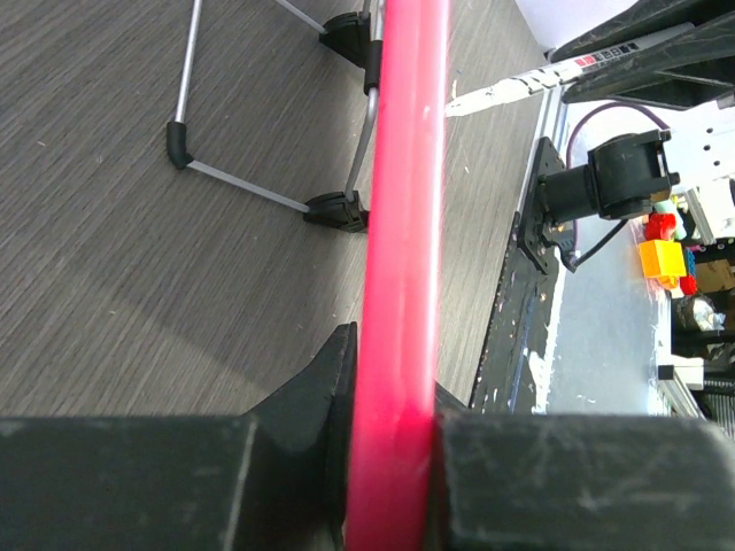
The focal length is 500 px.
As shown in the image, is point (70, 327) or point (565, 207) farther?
point (565, 207)

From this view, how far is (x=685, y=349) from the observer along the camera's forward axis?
10.613 ft

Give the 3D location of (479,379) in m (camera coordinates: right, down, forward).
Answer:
(0.105, 0.098, 0.464)

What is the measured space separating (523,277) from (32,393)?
478 mm

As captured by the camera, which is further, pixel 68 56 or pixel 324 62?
pixel 324 62

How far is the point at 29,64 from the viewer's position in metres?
0.23

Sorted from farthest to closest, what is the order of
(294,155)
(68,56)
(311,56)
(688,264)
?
(688,264), (311,56), (294,155), (68,56)

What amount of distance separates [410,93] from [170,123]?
241mm

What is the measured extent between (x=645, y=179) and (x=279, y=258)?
0.41 m

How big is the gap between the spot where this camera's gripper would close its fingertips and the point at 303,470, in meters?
0.10

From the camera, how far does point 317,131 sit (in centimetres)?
36.4

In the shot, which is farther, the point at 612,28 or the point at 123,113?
the point at 123,113

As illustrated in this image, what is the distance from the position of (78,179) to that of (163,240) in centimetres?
4.9

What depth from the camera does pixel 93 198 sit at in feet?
0.80

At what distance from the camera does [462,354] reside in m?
0.45

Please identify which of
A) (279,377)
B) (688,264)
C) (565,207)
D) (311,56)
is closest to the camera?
(279,377)

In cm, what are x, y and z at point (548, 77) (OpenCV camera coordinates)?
(7.9, -8.6, 21.4)

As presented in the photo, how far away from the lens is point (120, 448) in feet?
0.11

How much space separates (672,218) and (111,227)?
103.8 cm

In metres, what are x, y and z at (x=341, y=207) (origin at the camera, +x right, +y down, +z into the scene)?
(-0.017, -0.045, 0.331)

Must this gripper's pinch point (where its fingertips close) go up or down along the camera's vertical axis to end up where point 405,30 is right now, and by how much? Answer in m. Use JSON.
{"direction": "up", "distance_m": 0.056}

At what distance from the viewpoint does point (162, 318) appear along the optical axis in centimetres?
25.8

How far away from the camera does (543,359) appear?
0.56 metres

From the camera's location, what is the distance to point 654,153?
1.701 ft

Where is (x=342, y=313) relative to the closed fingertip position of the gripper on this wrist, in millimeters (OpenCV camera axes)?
(-16, 8, 202)

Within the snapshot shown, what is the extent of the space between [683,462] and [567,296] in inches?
25.93

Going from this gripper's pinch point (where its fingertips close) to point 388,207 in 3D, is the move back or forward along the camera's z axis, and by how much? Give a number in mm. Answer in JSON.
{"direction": "back", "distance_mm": 81}
